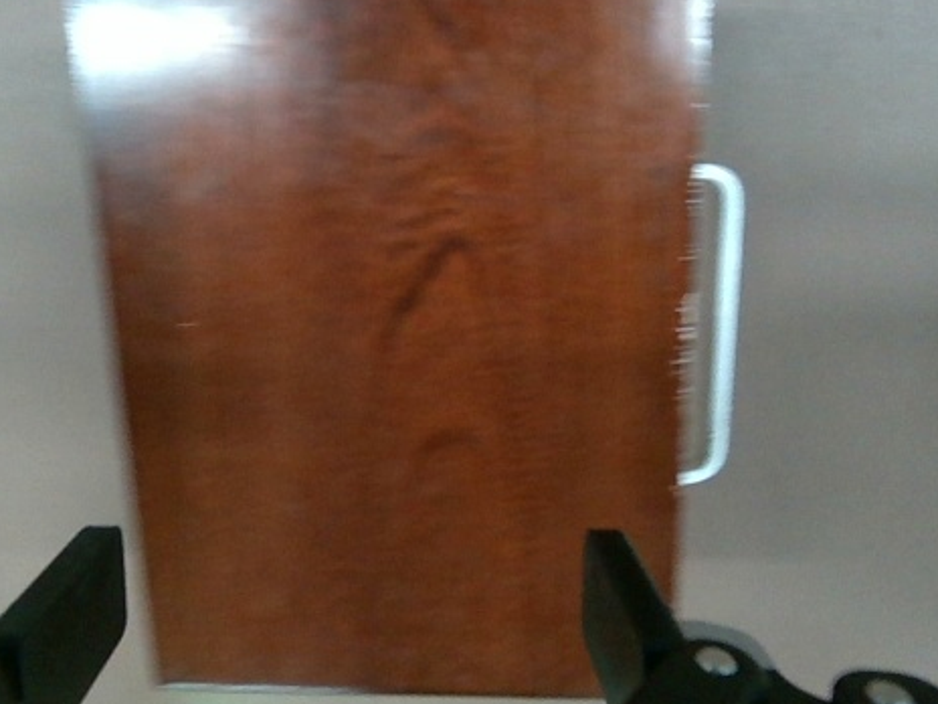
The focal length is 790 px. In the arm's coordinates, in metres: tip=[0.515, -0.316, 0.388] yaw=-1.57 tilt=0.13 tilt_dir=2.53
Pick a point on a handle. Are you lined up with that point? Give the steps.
Handle: at (726, 185)
Where the gripper would land: (410, 335)
Gap right in the picture ≈ 0.151 m
Gap up in the picture ≈ 0.059 m
Picture right, in the arm's axes = (cos(yaw), sin(yaw)) = (cos(-1.57), sin(-1.57)) = (0.001, -1.000)
Picture up, in the arm's axes = (-sin(yaw), cos(yaw)) = (1.000, 0.001)
Move = gap right · picture right + gap up · picture up = 0.151 · (0.001, -1.000) + 0.059 · (1.000, 0.001) = (0.059, -0.151) m
New position = tip + move = (0.515, -0.316) + (0.059, -0.151) = (0.574, -0.467) m
Length of the move = √(0.059² + (-0.151)²) = 0.162 m
Lined up (within 0.02 m)? 0.162 ≥ 0.02, so no
